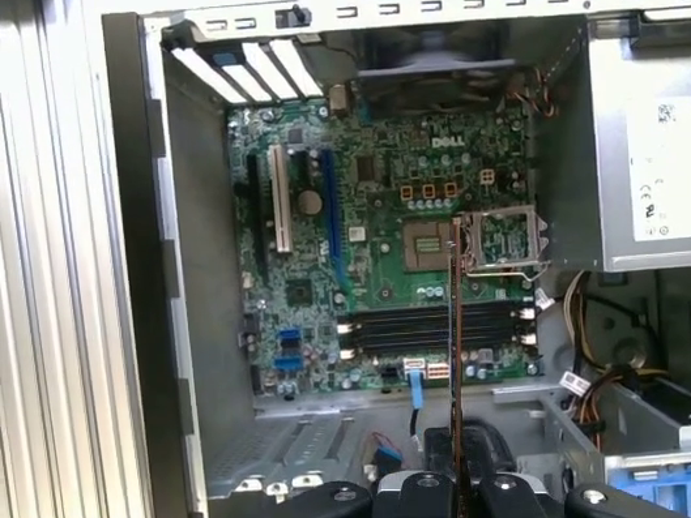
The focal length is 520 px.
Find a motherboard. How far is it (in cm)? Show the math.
Pixel: (346, 198)
Endpoints: (239, 253), (529, 235)
Size in pixels = sqrt((529 - 239)**2 + (253 - 235)**2) = 291 px
Actual size ~ 24.3 cm
Distance from the camera = focal length * actual size / size in pixels = 520 * 24.3 / 291 = 43.4 cm
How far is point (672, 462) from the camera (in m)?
0.289
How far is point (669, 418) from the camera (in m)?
0.312
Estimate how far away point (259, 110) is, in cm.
42.6
